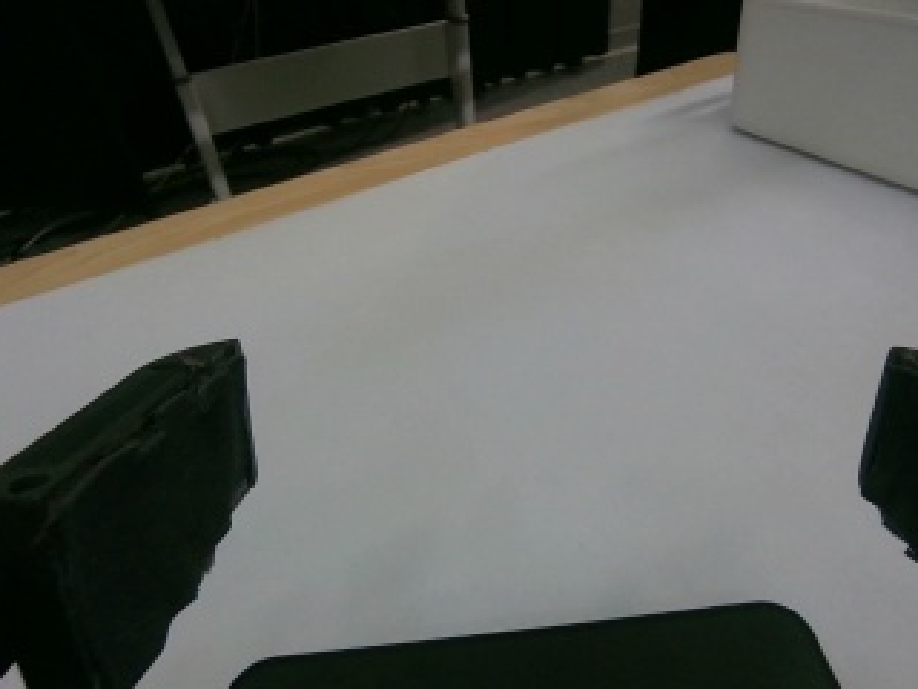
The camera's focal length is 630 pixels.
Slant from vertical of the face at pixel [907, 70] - 3°
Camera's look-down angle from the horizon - 40°
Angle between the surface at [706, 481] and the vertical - 90°
